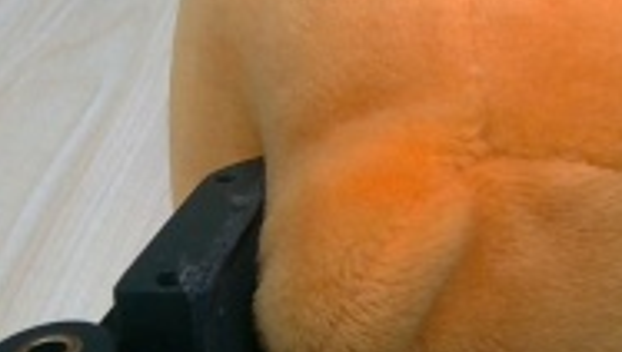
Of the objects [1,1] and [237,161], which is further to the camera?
[1,1]

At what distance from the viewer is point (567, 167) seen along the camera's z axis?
66mm

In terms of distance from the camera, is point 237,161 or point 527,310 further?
point 237,161

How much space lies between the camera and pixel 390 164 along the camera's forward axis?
7.0 cm

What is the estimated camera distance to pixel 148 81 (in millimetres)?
222

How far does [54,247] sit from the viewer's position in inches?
7.68

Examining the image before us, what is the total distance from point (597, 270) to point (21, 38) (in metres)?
0.216

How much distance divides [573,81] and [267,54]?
0.033 metres

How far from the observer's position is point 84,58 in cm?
23.2

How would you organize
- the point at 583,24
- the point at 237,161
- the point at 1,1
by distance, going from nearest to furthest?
the point at 583,24, the point at 237,161, the point at 1,1

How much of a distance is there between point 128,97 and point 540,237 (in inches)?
6.74

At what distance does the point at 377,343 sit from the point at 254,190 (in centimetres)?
2.5

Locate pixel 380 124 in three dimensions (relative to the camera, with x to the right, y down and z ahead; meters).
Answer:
(0.007, -0.005, 0.071)

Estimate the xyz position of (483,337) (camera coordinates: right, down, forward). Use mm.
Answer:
(17, 16, 70)

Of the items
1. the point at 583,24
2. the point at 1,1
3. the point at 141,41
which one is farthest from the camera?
the point at 1,1

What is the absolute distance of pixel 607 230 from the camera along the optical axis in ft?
0.222

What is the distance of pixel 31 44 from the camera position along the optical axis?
240 mm

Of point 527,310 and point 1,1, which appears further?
point 1,1

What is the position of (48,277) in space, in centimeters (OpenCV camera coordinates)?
(-6.3, 2.5, 19.0)

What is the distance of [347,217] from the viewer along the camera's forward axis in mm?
71

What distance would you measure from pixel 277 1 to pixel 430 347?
39mm

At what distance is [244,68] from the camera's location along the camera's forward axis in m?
0.085
